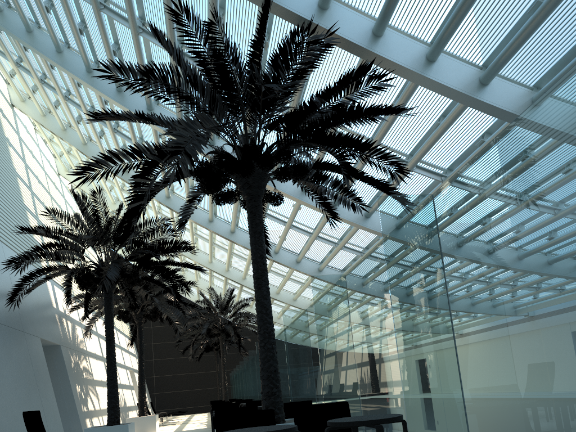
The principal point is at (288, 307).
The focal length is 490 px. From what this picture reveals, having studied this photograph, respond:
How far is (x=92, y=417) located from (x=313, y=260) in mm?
10153

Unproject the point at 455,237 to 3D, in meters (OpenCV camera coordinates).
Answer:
(1.35, -0.56, 3.96)

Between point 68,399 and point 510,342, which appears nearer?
point 510,342

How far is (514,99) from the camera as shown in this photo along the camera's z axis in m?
8.05

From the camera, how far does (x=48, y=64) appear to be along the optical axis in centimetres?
1468

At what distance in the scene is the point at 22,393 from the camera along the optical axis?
11.4m

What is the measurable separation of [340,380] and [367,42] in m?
5.36

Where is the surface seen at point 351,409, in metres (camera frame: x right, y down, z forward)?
(0.87, 1.40, 6.71)

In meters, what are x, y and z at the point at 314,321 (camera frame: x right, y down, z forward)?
(0.50, 0.27, 9.19)

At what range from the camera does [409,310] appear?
4.06 meters

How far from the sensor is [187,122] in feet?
19.7

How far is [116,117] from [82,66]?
7.87m

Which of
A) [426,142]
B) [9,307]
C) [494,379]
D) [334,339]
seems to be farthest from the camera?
[9,307]

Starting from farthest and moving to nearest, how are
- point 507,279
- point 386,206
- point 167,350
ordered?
point 167,350, point 386,206, point 507,279

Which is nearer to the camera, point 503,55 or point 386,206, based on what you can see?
point 386,206

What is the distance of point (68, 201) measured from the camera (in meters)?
25.5

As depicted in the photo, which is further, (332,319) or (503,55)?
(503,55)

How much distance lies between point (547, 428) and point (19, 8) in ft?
50.0

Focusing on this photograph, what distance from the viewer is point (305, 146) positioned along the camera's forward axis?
7.86m

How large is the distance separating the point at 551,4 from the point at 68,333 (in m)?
16.4

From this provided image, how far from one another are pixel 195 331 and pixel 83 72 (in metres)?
14.2

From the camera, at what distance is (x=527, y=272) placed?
10.2 ft

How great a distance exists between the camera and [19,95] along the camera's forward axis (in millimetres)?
18792
